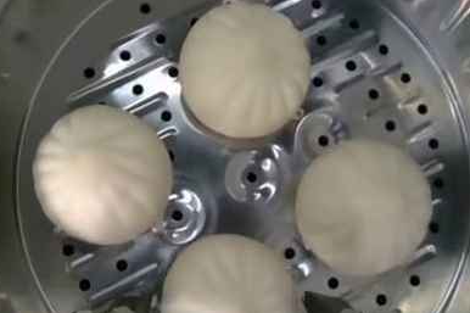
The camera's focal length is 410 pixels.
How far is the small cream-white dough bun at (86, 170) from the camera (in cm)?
20.8
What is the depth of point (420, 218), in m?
0.21
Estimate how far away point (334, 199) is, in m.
0.21
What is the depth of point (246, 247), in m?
0.24
